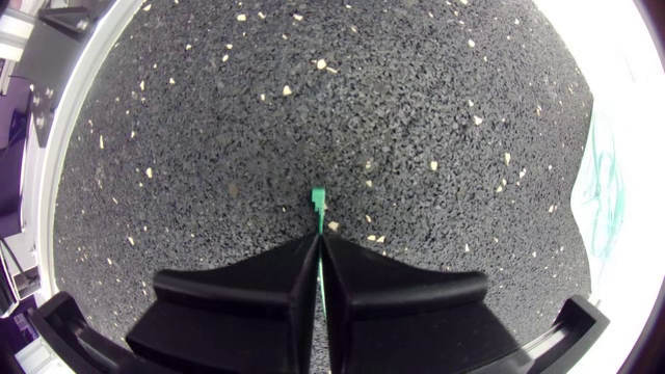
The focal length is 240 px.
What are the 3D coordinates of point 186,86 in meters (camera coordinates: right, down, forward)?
(-0.077, -0.050, 0.111)

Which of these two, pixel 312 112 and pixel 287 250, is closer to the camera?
pixel 287 250

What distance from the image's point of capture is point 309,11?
10.7cm

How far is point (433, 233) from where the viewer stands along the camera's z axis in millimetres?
114

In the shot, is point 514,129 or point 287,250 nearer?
point 287,250

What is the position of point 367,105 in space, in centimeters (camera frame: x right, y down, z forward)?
(2.2, -3.4, 11.1)

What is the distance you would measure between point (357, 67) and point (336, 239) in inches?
3.26

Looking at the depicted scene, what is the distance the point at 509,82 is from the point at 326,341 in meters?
0.200

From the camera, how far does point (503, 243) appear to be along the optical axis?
115mm

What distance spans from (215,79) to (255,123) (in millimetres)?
35

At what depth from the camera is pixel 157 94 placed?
0.111m

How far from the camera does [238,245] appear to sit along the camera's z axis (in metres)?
0.116

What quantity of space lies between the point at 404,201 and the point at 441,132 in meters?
0.041

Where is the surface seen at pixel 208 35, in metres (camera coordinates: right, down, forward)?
(-0.067, -0.082, 0.109)

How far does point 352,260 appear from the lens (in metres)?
0.064

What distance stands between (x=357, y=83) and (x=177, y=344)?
12.0 cm

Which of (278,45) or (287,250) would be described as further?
(278,45)

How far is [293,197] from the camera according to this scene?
11.4cm

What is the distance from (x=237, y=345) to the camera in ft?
0.101

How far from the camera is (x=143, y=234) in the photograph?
0.117m

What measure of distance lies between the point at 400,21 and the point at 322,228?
12.0 cm
